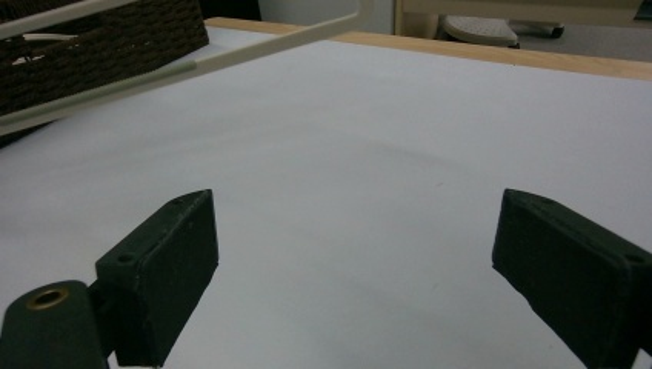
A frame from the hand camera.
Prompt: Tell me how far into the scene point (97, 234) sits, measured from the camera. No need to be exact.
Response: about 25 cm

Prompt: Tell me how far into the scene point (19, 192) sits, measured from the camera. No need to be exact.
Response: about 30 cm

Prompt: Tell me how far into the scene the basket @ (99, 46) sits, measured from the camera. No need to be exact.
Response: about 40 cm

